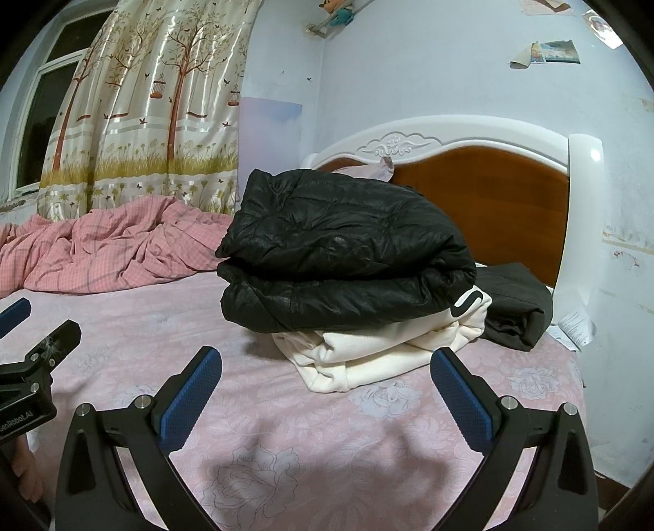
- depth of point 355,221
Measure in cm. Return JSON.
- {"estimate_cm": 26.1}
- Could you check which is nearer to the camera, point 182,185 or point 184,350? Return JSON.
- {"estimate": "point 184,350"}
- the depth at point 451,76 (cm)? Return JSON.
- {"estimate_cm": 59.5}
- Which one is farther, camera-wise: point 446,328 or point 437,361? Return JSON.
- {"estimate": "point 446,328"}
- Determine whether point 211,277 is positioned at a distance of less than 36 cm from the camera. Return JSON.
- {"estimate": false}
- In three-dimensional space, how far apart are point 446,328 and point 451,76 (cm)? Return JSON.
- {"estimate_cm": 88.4}
